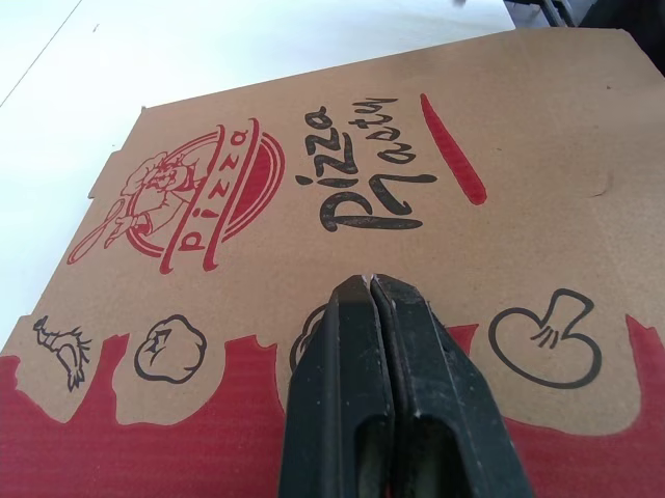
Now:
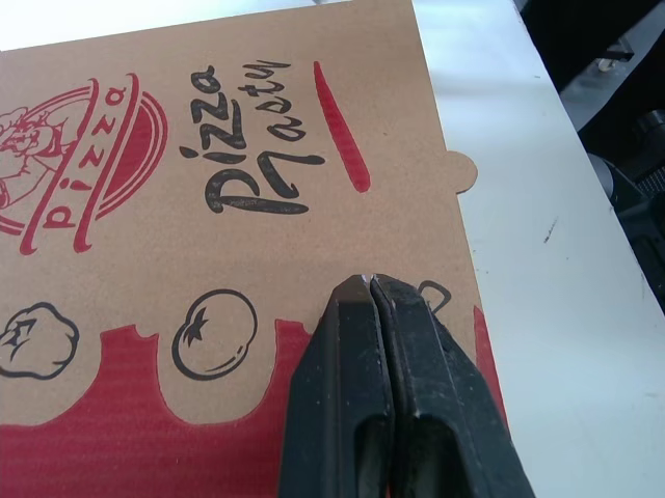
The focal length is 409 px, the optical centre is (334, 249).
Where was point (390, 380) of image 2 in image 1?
on the gripper
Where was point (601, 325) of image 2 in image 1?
hidden
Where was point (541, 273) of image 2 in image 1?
hidden
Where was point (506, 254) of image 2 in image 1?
hidden
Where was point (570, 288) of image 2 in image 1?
hidden
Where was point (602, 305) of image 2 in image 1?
hidden
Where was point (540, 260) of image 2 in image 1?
hidden
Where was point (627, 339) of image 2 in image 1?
hidden
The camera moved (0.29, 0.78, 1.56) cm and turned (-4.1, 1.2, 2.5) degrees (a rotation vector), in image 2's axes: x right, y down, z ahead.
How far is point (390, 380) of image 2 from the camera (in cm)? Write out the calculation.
Same point in image 1: it moves with the camera, so can't triangulate
Estimated depth ≈ 6.3 cm
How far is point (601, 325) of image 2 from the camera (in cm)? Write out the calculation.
Same point in image 1: hidden, so can't triangulate
Estimated depth ≈ 19.1 cm
